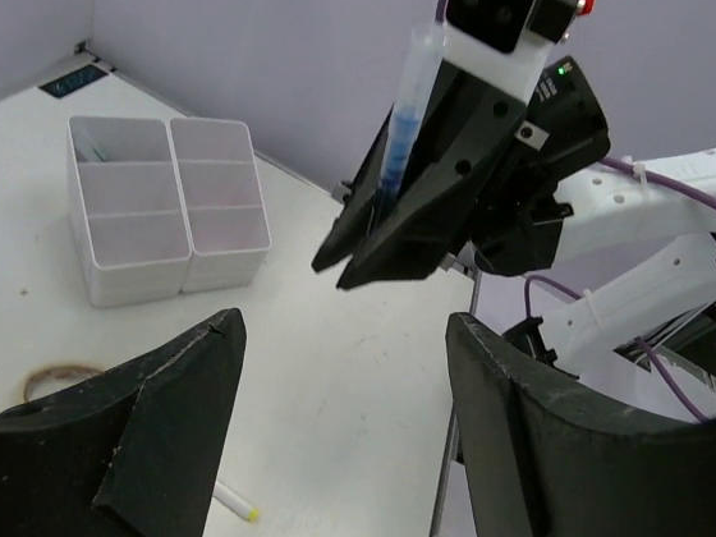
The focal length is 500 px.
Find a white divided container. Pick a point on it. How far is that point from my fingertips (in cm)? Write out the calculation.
Where the fingertips would meet: at (343, 322), depth: about 14.9 cm
White divided container: at (230, 238), depth: about 59.9 cm
Ahead = object depth - fingertip depth = 59.9 - 14.9 = 45.0 cm
Right of the fingertips: about -15.0 cm
Down from the fingertips: about -4.9 cm
Total distance = sqrt(ahead^2 + right^2 + down^2) = sqrt(45.0^2 + (-15.0)^2 + (-4.9)^2) = 47.7 cm
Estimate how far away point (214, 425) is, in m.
0.12
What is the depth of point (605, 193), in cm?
36.5
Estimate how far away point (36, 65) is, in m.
0.72
